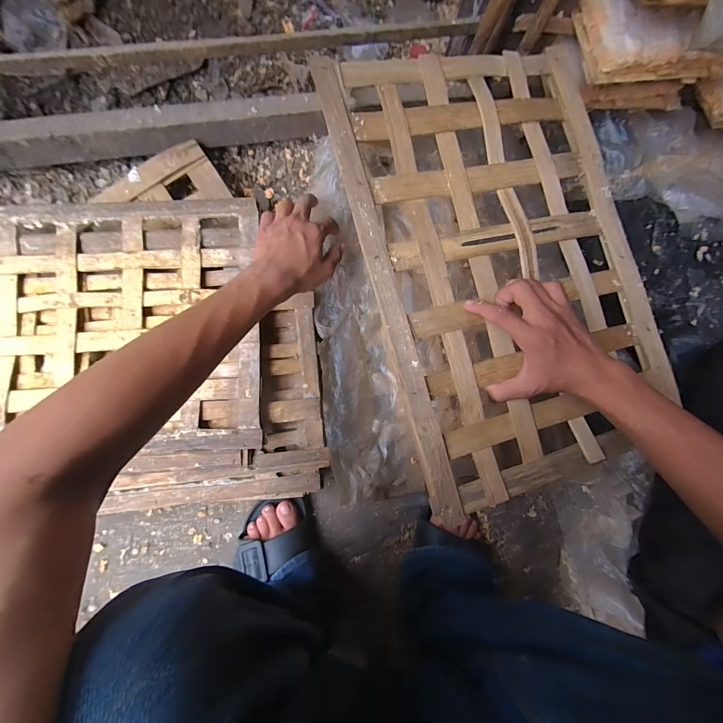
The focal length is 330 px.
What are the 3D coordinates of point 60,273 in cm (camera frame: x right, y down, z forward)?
(-41.2, -12.0, 45.3)

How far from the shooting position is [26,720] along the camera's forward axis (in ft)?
0.37

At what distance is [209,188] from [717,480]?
2.293 feet

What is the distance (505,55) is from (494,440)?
1.666 feet

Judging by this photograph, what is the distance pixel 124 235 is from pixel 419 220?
402 millimetres

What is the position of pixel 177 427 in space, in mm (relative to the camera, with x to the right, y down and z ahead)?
(-243, 88, 438)

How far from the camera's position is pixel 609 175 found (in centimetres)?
56.8

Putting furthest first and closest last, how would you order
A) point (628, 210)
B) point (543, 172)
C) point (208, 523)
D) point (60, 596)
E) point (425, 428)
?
point (628, 210)
point (208, 523)
point (543, 172)
point (425, 428)
point (60, 596)

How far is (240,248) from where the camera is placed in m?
0.46

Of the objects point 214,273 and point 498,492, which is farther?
point 214,273

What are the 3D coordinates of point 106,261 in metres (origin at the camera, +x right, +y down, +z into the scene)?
(-0.350, -0.137, 0.454)

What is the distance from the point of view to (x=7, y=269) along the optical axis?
45.1 centimetres

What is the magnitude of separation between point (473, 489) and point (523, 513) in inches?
10.55

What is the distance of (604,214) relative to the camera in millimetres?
440

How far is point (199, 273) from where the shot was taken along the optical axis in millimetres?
457

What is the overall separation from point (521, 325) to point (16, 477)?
1.300 ft

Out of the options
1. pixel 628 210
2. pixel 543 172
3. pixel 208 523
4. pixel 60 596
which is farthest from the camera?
pixel 628 210

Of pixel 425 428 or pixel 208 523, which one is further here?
pixel 208 523

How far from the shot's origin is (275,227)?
38.2cm

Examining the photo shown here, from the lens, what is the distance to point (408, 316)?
0.37m

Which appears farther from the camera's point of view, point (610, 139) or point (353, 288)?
point (610, 139)

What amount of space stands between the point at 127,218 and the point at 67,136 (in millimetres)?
161

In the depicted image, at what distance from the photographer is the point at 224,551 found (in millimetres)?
512
